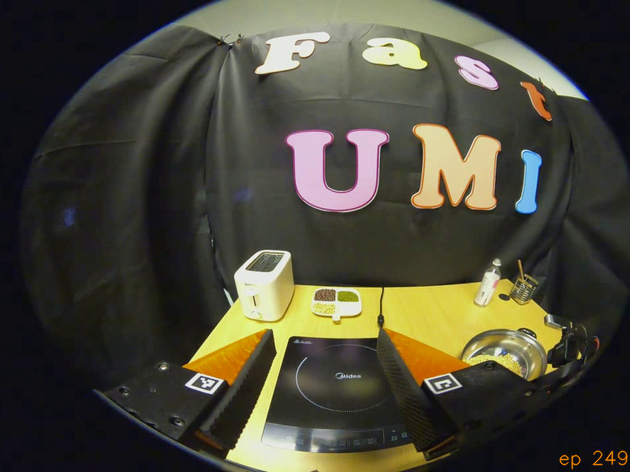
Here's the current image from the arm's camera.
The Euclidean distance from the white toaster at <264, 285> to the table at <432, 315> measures 0.490 m.
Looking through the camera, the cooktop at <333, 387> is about 0.282 m away.
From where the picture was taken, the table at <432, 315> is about 0.513 m away.
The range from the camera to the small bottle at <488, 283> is 0.465 m.
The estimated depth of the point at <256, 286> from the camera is 0.511 m.
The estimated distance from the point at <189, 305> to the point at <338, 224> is 0.681 m.
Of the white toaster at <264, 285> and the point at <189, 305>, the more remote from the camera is the point at <189, 305>.
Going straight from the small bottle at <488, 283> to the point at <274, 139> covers 0.866 m.
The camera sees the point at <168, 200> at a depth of 0.575 m.
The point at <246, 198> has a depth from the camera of 0.702 m.
